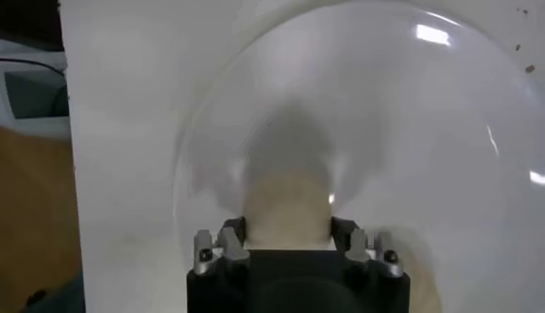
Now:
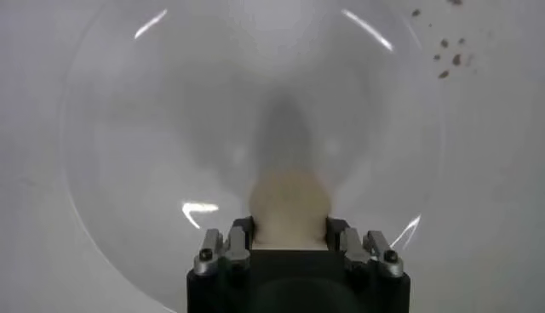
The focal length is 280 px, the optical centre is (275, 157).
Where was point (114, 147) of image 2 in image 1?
[218, 209]
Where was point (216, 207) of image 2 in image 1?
hidden
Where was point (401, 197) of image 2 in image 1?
[509, 264]
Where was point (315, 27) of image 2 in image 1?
[425, 87]
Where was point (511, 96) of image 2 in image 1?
out of view
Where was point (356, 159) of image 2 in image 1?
[461, 223]
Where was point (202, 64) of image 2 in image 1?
[307, 124]
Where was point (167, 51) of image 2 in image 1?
[274, 113]
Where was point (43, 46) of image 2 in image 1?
[152, 106]
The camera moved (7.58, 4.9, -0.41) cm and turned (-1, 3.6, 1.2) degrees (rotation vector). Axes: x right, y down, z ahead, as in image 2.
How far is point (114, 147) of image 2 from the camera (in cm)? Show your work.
In image 1: (218, 209)
Lens distortion: small
Without the rotation = (218, 209) rotated by (1, -3.6, -1.2) degrees = (201, 206)
Parallax in x = 201 - 114 = 87 px
Pixels from centre = 201 - 275 = -74 px
Depth = (focal length * move right - pixels from centre * move ahead) / parallax = (280 * 7.58 - (-74) * (-0.41)) / 87 = (2122.4 - 30.34) / 87 = 2092.06 / 87 = 24.0 cm
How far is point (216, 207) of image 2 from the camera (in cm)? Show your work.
In image 1: hidden, so can't triangulate
Estimated depth ~ 25.3 cm
